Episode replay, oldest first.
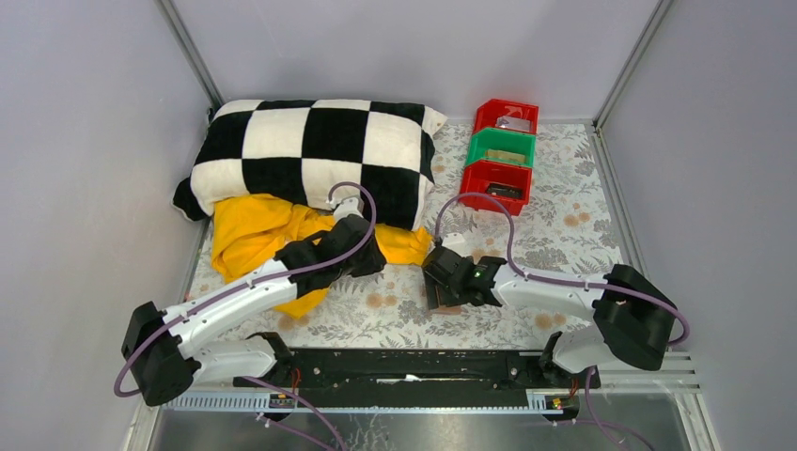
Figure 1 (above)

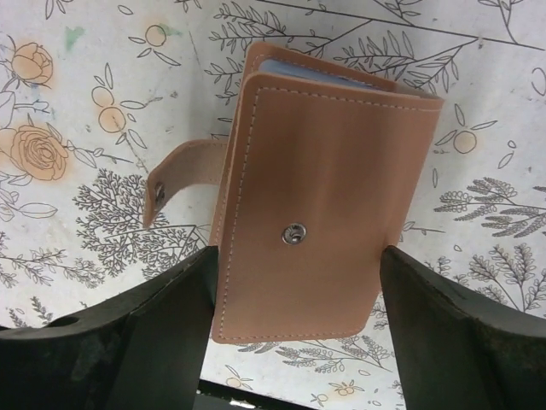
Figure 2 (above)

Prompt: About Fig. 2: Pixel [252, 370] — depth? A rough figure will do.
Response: Looks like 8 inches.

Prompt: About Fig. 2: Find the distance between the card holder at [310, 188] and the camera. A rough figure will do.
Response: About 5 inches from the camera.

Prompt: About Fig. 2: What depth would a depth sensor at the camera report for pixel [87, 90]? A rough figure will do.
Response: Roughly 7 inches.

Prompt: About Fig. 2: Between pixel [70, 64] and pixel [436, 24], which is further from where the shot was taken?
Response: I think pixel [70, 64].

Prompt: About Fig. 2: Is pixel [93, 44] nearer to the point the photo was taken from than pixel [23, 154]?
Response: yes

